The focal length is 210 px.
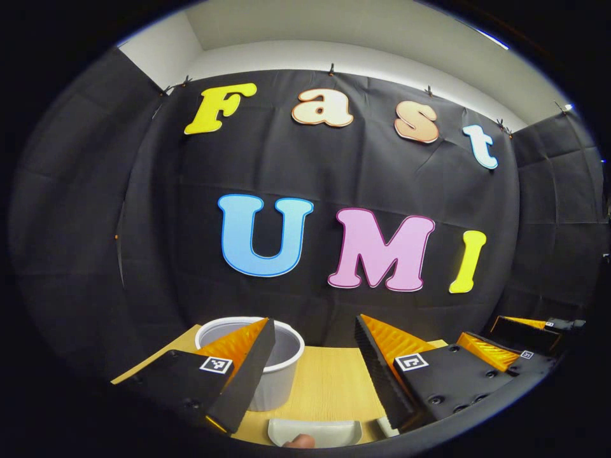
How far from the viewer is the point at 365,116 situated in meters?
0.55

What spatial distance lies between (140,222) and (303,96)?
2.587 feet

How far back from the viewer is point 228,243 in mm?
617

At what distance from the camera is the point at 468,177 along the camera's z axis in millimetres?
538

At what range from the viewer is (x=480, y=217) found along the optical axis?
0.53 m

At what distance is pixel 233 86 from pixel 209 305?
972 millimetres

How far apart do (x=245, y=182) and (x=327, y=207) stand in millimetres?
268

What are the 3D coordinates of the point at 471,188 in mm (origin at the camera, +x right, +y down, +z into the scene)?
(588, -168, 535)

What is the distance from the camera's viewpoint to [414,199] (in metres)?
0.56

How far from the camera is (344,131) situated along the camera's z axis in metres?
0.56

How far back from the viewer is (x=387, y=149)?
55.5cm

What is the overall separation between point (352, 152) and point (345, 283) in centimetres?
45.1

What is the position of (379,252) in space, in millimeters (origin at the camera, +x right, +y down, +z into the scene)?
(221, 78, 576)

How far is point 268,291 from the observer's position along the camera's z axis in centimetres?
62.4

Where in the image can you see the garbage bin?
(279, 369)
